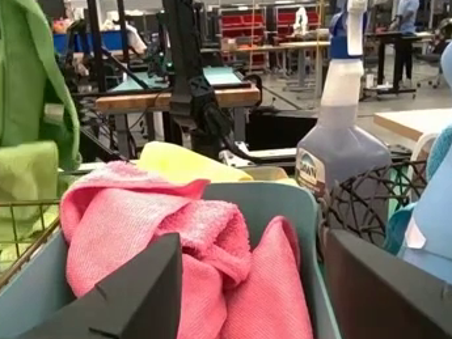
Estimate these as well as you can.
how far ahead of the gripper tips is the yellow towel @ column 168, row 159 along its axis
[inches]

roughly 16.1 inches

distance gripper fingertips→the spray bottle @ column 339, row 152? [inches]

roughly 14.0 inches

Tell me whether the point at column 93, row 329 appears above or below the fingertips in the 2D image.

below

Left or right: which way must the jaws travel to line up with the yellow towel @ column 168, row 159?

left

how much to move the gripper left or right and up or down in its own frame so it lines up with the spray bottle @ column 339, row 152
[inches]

right 4.8 inches; down 2.5 inches

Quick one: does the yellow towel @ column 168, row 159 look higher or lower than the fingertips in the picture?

higher

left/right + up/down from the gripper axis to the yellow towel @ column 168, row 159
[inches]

left 2.4 inches; down 3.8 inches

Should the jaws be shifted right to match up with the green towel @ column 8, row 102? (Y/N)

N

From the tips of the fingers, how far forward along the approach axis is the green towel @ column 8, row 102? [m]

roughly 0.308 meters

